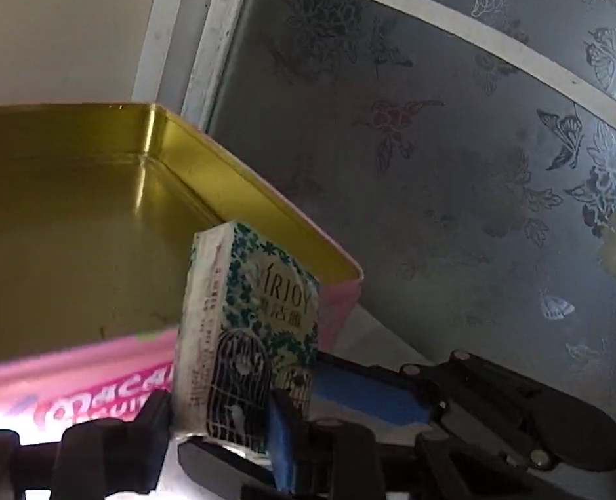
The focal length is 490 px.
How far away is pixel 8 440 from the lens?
0.078 metres

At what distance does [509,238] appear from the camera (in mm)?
447

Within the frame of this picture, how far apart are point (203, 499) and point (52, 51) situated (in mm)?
451

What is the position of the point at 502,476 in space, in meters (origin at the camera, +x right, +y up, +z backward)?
(0.039, -0.041, -0.080)

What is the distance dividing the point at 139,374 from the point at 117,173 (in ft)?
0.988

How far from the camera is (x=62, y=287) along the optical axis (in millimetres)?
296

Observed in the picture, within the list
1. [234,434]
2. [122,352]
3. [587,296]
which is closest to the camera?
[234,434]

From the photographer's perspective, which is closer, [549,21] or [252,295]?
[252,295]

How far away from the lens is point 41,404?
173 mm

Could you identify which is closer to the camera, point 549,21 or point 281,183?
point 549,21

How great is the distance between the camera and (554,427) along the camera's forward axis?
158 mm

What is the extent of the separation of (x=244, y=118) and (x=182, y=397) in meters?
0.479

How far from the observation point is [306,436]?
0.338 feet

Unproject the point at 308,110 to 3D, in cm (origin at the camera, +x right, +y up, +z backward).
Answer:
(0.3, 15.2, -52.1)

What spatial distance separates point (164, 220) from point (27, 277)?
0.458 ft

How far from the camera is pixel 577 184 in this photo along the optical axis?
0.400m

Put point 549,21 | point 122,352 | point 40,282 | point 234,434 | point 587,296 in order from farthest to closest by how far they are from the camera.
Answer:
point 587,296 → point 549,21 → point 40,282 → point 122,352 → point 234,434

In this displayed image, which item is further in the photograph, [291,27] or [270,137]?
[270,137]

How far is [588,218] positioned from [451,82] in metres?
0.177

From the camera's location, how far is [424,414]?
0.178 metres

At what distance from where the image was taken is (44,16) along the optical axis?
1.301 ft

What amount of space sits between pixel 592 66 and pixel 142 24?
48.1 cm

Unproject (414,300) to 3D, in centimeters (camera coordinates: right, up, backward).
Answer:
(11.6, -5.2, -52.0)
